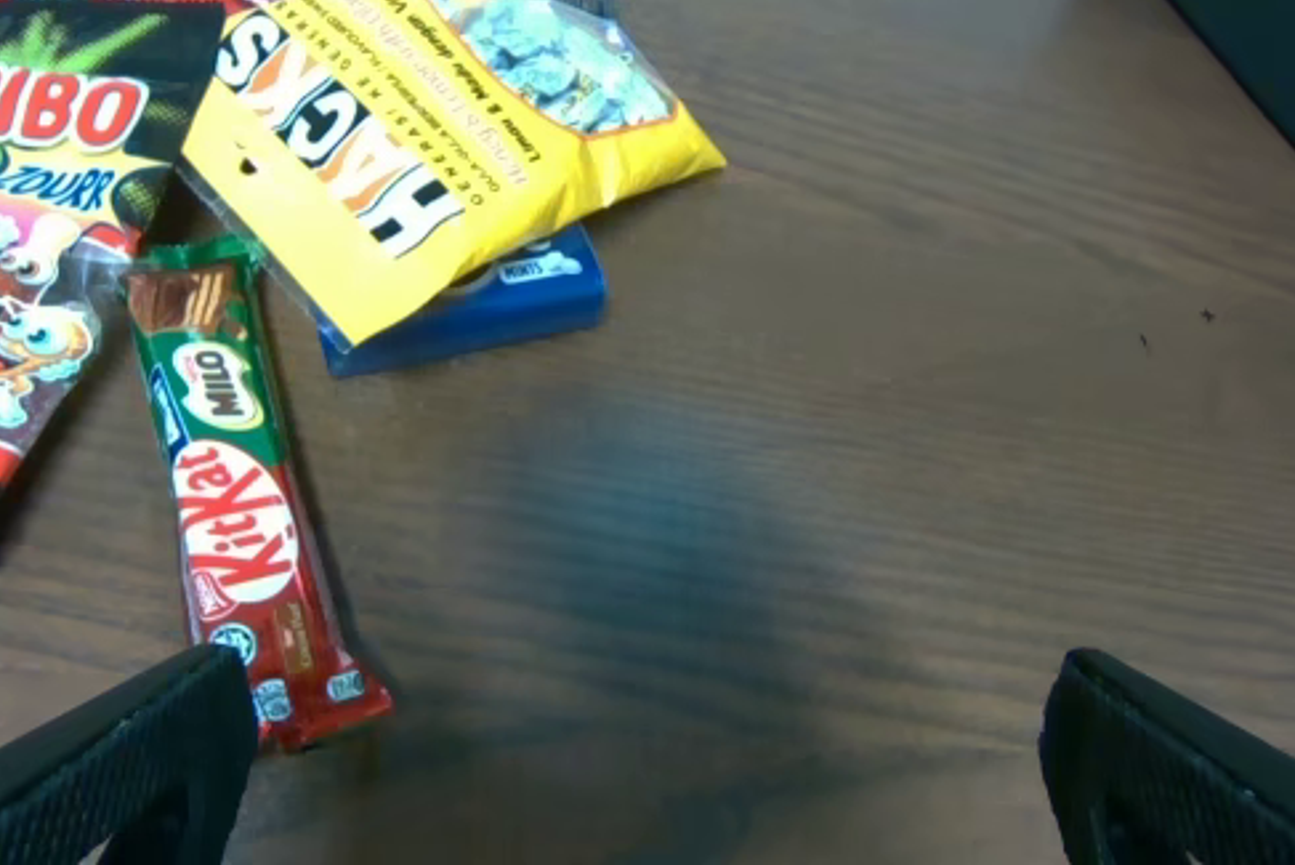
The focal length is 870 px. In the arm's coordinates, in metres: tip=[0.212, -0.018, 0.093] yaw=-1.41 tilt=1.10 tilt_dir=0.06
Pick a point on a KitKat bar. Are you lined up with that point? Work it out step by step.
KitKat bar: pixel (259, 610)
Where the gripper would land if it went straight down: (530, 844)
Offset right in the picture ≈ -0.062 m
Offset up in the picture ≈ 0.037 m
Picture right, in the arm's axes = (cos(yaw), sin(yaw)) = (cos(-1.41), sin(-1.41)) = (0.160, -0.987)
Picture up, in the arm's axes = (-sin(yaw), cos(yaw)) = (0.987, 0.160)
Move = offset right * picture right + offset up * picture up = -0.062 * (0.160, -0.987) + 0.037 * (0.987, 0.160) = (0.027, 0.067) m
Goal = tip + move = (0.212, -0.018) + (0.027, 0.067) = (0.239, 0.049) m
Length of the move = sqrt(0.027^2 + 0.067^2) = 0.072 m
Lined up (within 0.02 m)? 0.072 >= 0.02, so no
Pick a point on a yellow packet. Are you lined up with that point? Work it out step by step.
Yellow packet: pixel (426, 123)
Where the gripper would land if it went straight down: (530, 844)
Offset right in the picture ≈ -0.046 m
Offset up in the picture ≈ 0.153 m
Picture right, in the arm's axes = (cos(yaw), sin(yaw)) = (cos(-1.41), sin(-1.41)) = (0.160, -0.987)
Picture up, in the arm's axes = (-sin(yaw), cos(yaw)) = (0.987, 0.160)
Move = offset right * picture right + offset up * picture up = -0.046 * (0.160, -0.987) + 0.153 * (0.987, 0.160) = (0.144, 0.070) m
Goal = tip + move = (0.212, -0.018) + (0.144, 0.070) = (0.356, 0.052) m
Length of the move = sqrt(0.144^2 + 0.070^2) = 0.160 m
Lined up (within 0.02 m)? 0.160 >= 0.02, so no
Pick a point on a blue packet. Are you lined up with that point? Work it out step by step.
Blue packet: pixel (533, 296)
Where the gripper would land if it went straight down: (530, 844)
Offset right in the picture ≈ -0.013 m
Offset up in the picture ≈ 0.131 m
Picture right, in the arm's axes = (cos(yaw), sin(yaw)) = (cos(-1.41), sin(-1.41)) = (0.160, -0.987)
Picture up, in the arm's axes = (-sin(yaw), cos(yaw)) = (0.987, 0.160)
Move = offset right * picture right + offset up * picture up = -0.013 * (0.160, -0.987) + 0.131 * (0.987, 0.160) = (0.127, 0.034) m
Goal = tip + move = (0.212, -0.018) + (0.127, 0.034) = (0.339, 0.016) m
Length of the move = sqrt(0.127^2 + 0.034^2) = 0.131 m
Lined up (within 0.02 m)? 0.131 >= 0.02, so no
